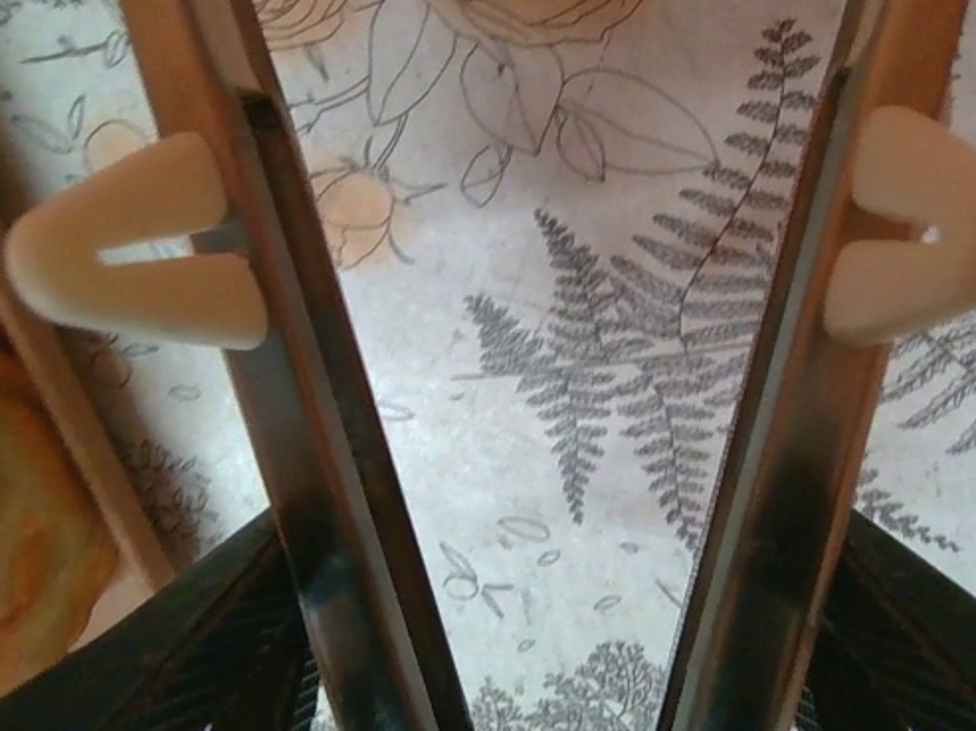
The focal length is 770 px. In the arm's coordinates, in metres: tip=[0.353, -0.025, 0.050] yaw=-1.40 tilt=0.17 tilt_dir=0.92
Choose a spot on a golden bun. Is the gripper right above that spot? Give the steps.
Golden bun: pixel (6, 549)
Where the gripper would land: (575, 376)
Gap right in the picture ≈ -0.092 m
Gap up in the picture ≈ -0.022 m
Picture right, in the arm's axes = (cos(yaw), sin(yaw)) = (cos(-1.40), sin(-1.40)) = (0.170, -0.985)
Picture up, in the arm's axes = (-sin(yaw), cos(yaw)) = (0.985, 0.170)
Move = gap right · picture right + gap up · picture up = -0.092 · (0.170, -0.985) + (-0.022) · (0.985, 0.170) = (-0.037, 0.087) m
Goal = tip + move = (0.353, -0.025) + (-0.037, 0.087) = (0.316, 0.062) m
Distance to move = √((-0.037)² + 0.087²) = 0.095 m
Lined up (within 0.02 m)? 0.095 ≥ 0.02, so no
